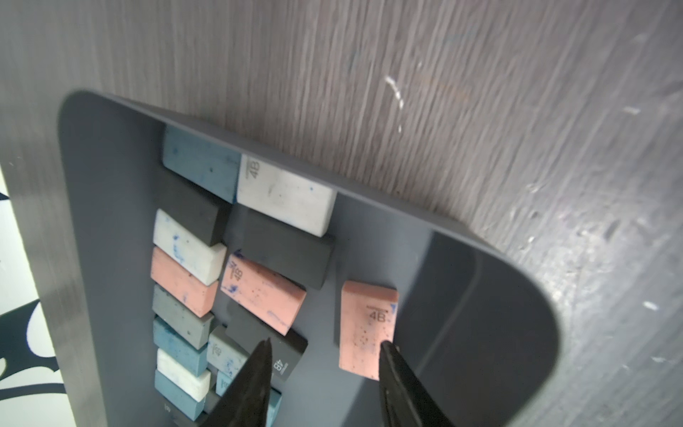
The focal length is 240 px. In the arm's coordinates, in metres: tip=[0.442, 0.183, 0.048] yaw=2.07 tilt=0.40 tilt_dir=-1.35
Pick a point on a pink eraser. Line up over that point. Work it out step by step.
Pink eraser: pixel (368, 303)
Where the gripper would land: (347, 318)
Offset right in the image ≈ 0.009 m
Offset up in the image ≈ 0.010 m
Image right, in the arm's axes = (cos(yaw), sin(yaw)) = (cos(2.07), sin(2.07)) = (-0.479, 0.878)
Image up, in the arm's axes = (-sin(yaw), cos(yaw)) = (-0.878, -0.479)
Move = offset right * image right + offset up * image up = 0.009 * (-0.479, 0.878) + 0.010 * (-0.878, -0.479) = (-0.013, 0.003) m
Goal = tip + move = (0.442, 0.183) + (-0.013, 0.003) = (0.429, 0.186) m
Length of the move = sqrt((-0.013)^2 + 0.003^2) = 0.013 m
Lined up to begin with (within 0.02 m)? 0.013 < 0.02, so yes
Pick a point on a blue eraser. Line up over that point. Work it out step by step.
Blue eraser: pixel (197, 159)
Where the gripper would land: (347, 318)
Offset right in the image ≈ -0.079 m
Offset up in the image ≈ 0.064 m
Image right, in the arm's axes = (cos(yaw), sin(yaw)) = (cos(2.07), sin(2.07)) = (-0.479, 0.878)
Image up, in the arm's axes = (-sin(yaw), cos(yaw)) = (-0.878, -0.479)
Move = offset right * image right + offset up * image up = -0.079 * (-0.479, 0.878) + 0.064 * (-0.878, -0.479) = (-0.018, -0.100) m
Goal = tip + move = (0.442, 0.183) + (-0.018, -0.100) = (0.424, 0.083) m
Length of the move = sqrt((-0.018)^2 + (-0.100)^2) = 0.102 m
Lined up to begin with (within 0.02 m)? 0.102 >= 0.02, so no
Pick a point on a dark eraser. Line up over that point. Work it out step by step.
Dark eraser: pixel (283, 248)
Where the gripper would land: (347, 318)
Offset right in the image ≈ -0.033 m
Offset up in the image ≈ 0.028 m
Image right, in the arm's axes = (cos(yaw), sin(yaw)) = (cos(2.07), sin(2.07)) = (-0.479, 0.878)
Image up, in the arm's axes = (-sin(yaw), cos(yaw)) = (-0.878, -0.479)
Move = offset right * image right + offset up * image up = -0.033 * (-0.479, 0.878) + 0.028 * (-0.878, -0.479) = (-0.009, -0.042) m
Goal = tip + move = (0.442, 0.183) + (-0.009, -0.042) = (0.433, 0.141) m
Length of the move = sqrt((-0.009)^2 + (-0.042)^2) = 0.043 m
Lined up to begin with (within 0.02 m)? 0.043 >= 0.02, so no
